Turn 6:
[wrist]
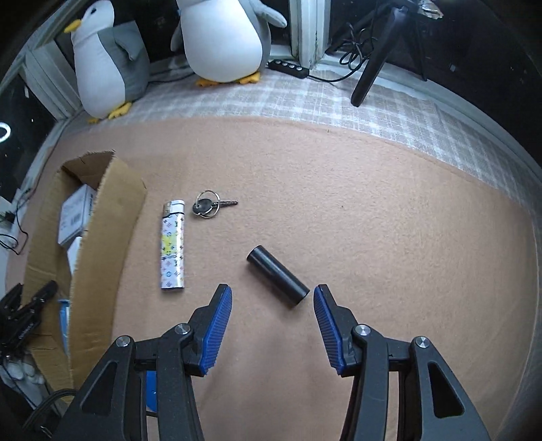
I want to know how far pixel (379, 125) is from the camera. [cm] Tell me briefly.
The camera is 20.7 centimeters from pixel (379, 125).
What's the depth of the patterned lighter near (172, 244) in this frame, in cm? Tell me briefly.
Maybe 16.6 centimeters.
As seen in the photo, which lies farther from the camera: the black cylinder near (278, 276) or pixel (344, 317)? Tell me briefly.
The black cylinder near (278, 276) is the farther one.
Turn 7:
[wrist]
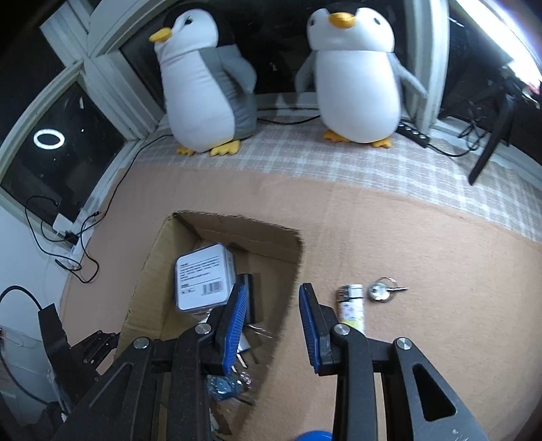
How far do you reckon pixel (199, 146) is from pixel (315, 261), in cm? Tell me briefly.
approx 28.8 centimeters
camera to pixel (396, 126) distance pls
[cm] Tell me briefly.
Maybe 22.7 centimeters.
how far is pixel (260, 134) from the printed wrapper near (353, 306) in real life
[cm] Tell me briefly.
The distance is about 31.1 centimeters.
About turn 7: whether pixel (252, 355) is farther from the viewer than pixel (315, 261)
no
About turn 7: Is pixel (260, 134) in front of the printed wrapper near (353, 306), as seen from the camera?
no
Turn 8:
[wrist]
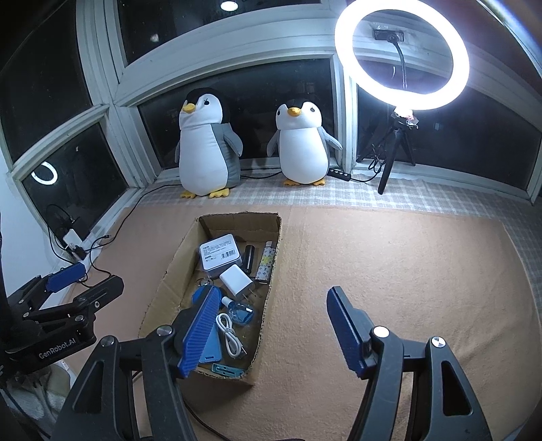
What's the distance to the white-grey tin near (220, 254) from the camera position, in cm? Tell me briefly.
Roughly 34.6 centimeters from the viewpoint.
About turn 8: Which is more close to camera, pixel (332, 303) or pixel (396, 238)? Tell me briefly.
Pixel (332, 303) sits closer.
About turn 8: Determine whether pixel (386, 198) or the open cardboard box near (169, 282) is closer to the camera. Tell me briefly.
It looks like the open cardboard box near (169, 282) is nearer.
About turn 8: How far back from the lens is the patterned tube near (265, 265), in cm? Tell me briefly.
Roughly 33.4 centimeters from the viewpoint.
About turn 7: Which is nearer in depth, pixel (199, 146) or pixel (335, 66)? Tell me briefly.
pixel (335, 66)
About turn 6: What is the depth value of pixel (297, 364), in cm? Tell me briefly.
Estimated at 14.0 centimeters.
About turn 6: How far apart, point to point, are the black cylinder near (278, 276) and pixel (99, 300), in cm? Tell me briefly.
About 16.5 centimeters apart.
